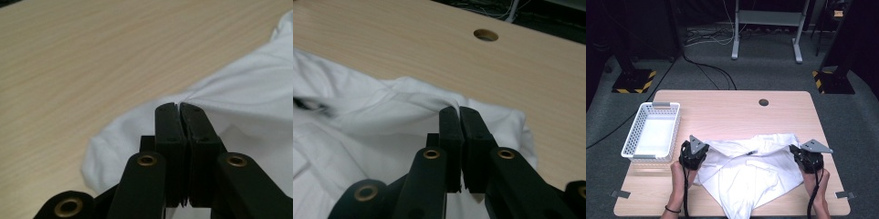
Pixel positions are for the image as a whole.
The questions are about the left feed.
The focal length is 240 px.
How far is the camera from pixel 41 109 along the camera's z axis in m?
0.237

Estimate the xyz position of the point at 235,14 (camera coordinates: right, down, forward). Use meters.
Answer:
(0.111, -0.119, 0.293)

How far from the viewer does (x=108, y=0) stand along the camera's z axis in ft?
1.173

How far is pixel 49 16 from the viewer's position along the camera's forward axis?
349 mm

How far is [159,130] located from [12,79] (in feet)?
0.801

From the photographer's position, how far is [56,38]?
1.022 feet

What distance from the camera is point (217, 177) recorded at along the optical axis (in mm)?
72

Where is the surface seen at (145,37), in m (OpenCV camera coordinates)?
(-0.001, -0.086, 0.288)

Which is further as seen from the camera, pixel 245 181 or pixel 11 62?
pixel 11 62

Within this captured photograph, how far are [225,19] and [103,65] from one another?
15.9cm

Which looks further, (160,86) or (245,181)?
(160,86)

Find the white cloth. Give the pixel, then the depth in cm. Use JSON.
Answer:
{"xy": [264, 95], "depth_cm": 20.6}

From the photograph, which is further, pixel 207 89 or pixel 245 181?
pixel 207 89

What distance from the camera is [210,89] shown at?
220mm

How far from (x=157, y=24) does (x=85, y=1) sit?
0.443 ft

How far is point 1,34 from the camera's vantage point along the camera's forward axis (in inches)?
13.21

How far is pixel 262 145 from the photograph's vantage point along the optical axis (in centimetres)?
18.3

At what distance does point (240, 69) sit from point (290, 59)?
52 millimetres
